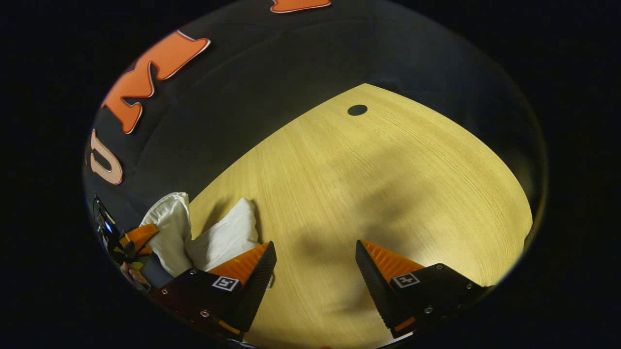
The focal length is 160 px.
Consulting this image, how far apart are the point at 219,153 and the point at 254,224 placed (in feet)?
1.133

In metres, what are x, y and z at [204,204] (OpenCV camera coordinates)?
(-0.419, 0.115, 0.493)

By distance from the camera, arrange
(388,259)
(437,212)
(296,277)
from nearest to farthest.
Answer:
(388,259), (437,212), (296,277)

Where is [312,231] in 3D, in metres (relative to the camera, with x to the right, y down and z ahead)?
(0.002, 0.100, 0.241)

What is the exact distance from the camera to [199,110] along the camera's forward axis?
31.3 cm

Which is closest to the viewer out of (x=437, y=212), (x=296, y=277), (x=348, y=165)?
(x=437, y=212)

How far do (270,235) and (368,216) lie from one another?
186 millimetres

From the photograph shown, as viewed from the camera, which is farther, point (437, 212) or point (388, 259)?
point (437, 212)

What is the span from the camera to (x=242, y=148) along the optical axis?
49.8 cm

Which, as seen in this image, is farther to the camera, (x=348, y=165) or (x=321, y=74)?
(x=321, y=74)

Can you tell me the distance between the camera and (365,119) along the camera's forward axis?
32.0 cm

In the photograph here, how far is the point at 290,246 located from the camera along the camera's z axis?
244mm

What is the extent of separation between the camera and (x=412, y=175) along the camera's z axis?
0.677 feet

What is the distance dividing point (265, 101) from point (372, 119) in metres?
0.303

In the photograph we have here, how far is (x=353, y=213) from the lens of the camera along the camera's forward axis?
0.225 m

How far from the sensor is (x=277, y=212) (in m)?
0.299

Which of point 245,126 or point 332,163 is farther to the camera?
point 245,126

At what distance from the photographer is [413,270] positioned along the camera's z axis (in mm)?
73

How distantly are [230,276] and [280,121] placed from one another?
1.594 feet

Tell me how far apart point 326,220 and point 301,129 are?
29.9 cm

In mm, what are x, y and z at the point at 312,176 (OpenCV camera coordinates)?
(1, -4, 305)

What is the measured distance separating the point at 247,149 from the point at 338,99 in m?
0.362

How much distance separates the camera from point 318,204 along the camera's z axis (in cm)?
26.5
